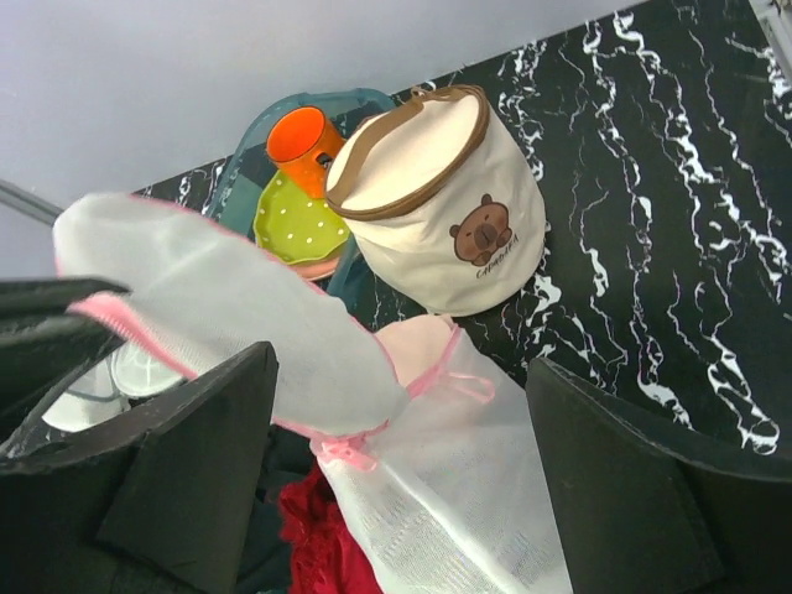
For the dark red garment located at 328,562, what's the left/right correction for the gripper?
5.9 cm left
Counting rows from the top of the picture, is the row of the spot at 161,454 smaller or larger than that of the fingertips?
larger
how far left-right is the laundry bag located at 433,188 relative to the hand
2.8 cm right
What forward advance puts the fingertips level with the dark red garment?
1.3 cm
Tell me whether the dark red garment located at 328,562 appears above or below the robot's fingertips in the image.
below
